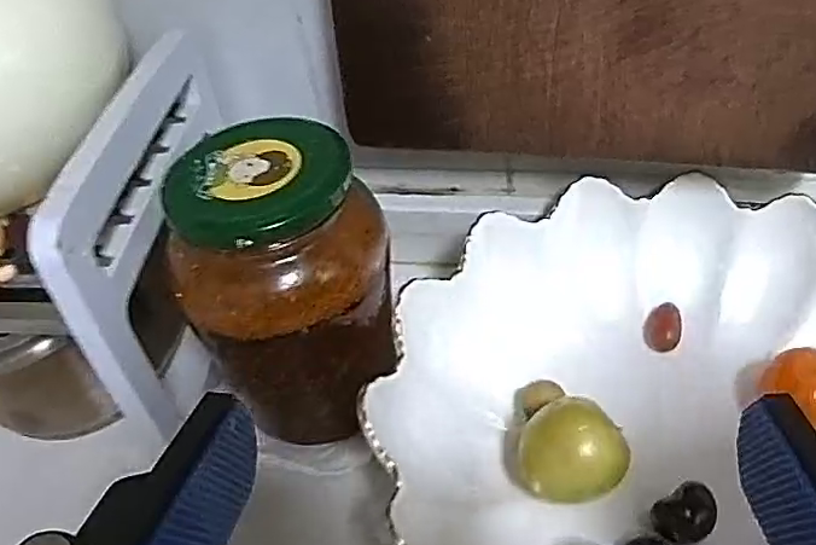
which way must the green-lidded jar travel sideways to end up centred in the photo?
right
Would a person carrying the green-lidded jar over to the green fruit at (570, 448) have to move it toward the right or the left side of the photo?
right
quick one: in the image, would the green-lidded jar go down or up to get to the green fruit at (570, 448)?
down
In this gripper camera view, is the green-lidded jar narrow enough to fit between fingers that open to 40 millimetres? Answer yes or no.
No.
